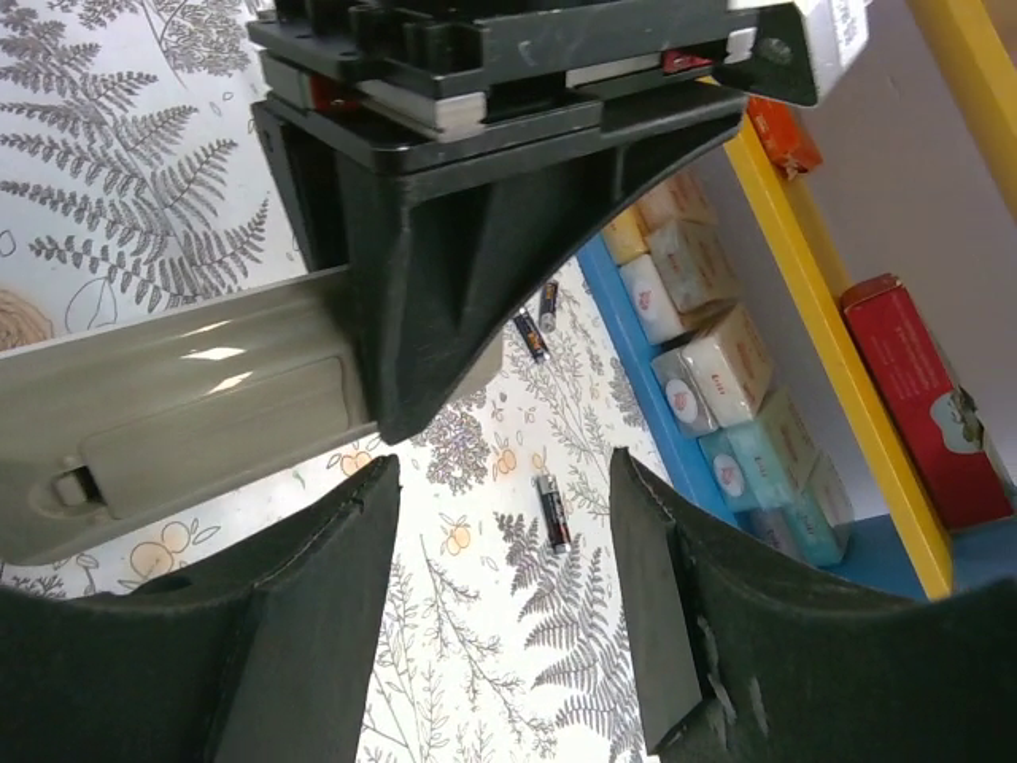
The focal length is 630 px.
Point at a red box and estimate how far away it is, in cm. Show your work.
Pixel: (930, 409)
Edge pixels: (869, 281), (986, 521)
Apparent size = √((986 - 869)² + (521 - 281)²) = 267 px
Physical size ≈ 19.0 cm
Distance = focal length × physical size / apparent size = 630 × 19.0 / 267 = 44.8 cm
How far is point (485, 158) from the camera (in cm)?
11.2
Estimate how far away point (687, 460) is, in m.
0.477
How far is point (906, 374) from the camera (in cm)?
43.2
